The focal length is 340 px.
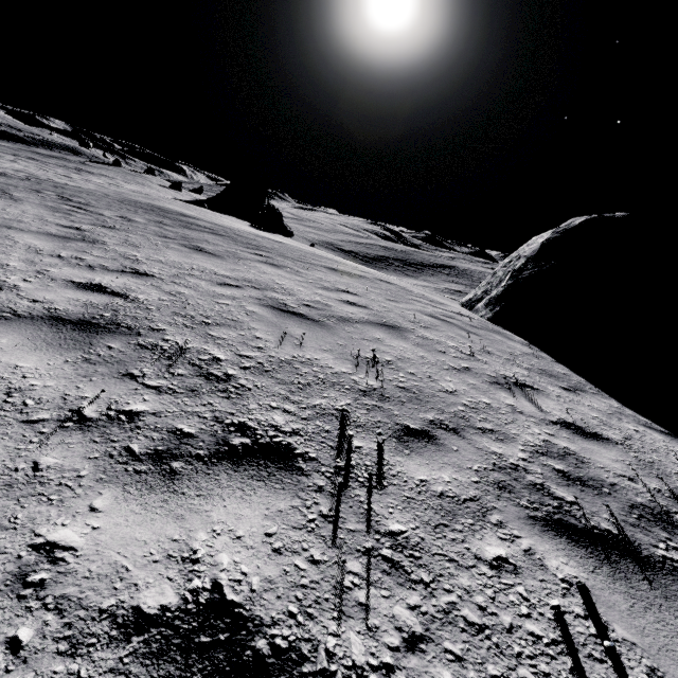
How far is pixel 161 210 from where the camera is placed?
14.4 metres

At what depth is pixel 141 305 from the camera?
384 centimetres

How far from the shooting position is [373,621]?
137 centimetres

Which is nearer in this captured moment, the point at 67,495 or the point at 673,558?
the point at 67,495

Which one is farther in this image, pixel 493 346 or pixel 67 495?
pixel 493 346

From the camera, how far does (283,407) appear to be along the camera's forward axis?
2.71m

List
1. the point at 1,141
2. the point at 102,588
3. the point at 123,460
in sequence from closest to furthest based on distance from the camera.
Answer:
the point at 102,588 < the point at 123,460 < the point at 1,141

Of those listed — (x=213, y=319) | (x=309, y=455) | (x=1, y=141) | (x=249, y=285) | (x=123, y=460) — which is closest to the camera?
(x=123, y=460)

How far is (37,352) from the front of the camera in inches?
98.9

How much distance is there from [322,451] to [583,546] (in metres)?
1.74

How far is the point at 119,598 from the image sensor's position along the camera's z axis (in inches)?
47.6

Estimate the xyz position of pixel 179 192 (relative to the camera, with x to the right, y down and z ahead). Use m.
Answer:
(-21.18, -19.49, 45.03)

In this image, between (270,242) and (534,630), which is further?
(270,242)

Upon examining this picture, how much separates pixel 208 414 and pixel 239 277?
4508mm

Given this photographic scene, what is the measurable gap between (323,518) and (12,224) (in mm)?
7574

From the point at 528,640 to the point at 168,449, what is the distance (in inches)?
77.7

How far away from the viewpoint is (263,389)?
2875mm

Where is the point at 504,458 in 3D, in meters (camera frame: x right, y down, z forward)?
(1.41, 1.01, 2.88)

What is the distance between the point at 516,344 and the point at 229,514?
7.67 meters

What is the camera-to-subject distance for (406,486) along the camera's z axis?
220 cm

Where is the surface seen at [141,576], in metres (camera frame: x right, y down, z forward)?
(-0.75, 0.91, 1.29)

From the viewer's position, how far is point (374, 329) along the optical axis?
5348 mm

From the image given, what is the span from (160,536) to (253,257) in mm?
8026
